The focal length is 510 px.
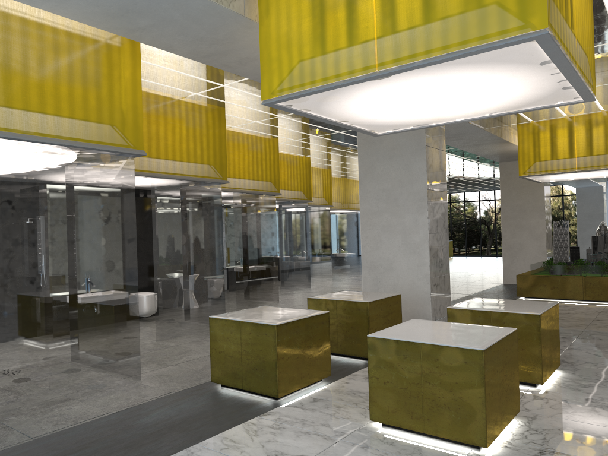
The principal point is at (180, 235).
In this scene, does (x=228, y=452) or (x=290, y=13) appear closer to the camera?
(x=228, y=452)

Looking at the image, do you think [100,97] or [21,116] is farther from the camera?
[100,97]

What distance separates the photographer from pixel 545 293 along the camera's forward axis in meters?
16.8

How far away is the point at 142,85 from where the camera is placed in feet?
37.6

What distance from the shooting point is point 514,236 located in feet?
72.4

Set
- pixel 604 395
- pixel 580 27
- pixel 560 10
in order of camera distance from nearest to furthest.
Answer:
pixel 560 10, pixel 580 27, pixel 604 395

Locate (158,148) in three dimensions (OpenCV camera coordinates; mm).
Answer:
(-525, -2059, 11914)

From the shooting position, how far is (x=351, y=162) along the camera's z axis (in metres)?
24.9

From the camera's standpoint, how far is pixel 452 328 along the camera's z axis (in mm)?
6536

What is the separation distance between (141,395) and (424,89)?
5.82 meters

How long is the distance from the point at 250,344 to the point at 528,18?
511 cm

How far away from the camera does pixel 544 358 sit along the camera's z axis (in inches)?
300

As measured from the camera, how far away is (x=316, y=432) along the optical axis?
6182 millimetres

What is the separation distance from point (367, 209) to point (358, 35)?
748cm

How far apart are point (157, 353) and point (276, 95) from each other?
6246mm

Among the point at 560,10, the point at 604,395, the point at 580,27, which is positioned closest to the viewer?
the point at 560,10

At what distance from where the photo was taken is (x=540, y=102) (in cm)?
698

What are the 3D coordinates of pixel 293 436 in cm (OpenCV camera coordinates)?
(134, 241, 609)

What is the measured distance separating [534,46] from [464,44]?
2.03 ft

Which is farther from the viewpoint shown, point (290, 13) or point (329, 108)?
point (329, 108)

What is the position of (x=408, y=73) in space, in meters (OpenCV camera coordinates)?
(2.49, -1.77, 5.54)

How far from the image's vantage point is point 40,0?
6172 millimetres

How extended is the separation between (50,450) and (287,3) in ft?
20.0
